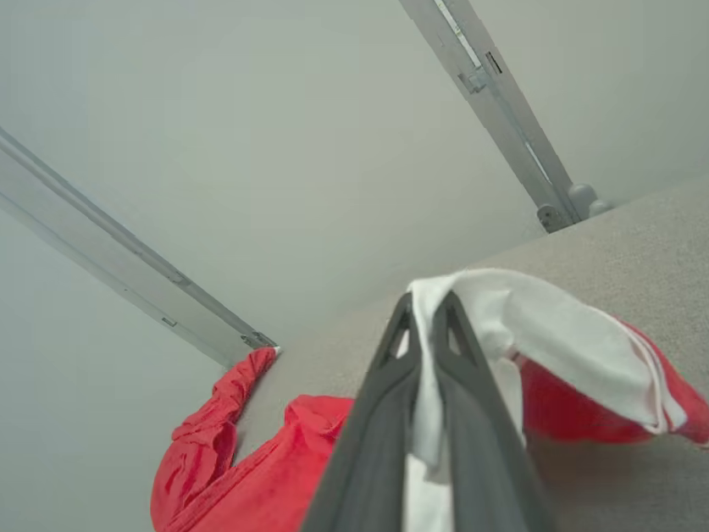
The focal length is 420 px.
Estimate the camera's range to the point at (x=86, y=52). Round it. around 0.86 m
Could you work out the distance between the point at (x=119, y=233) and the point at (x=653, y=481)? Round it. around 1.31 m
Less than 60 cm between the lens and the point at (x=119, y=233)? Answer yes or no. no
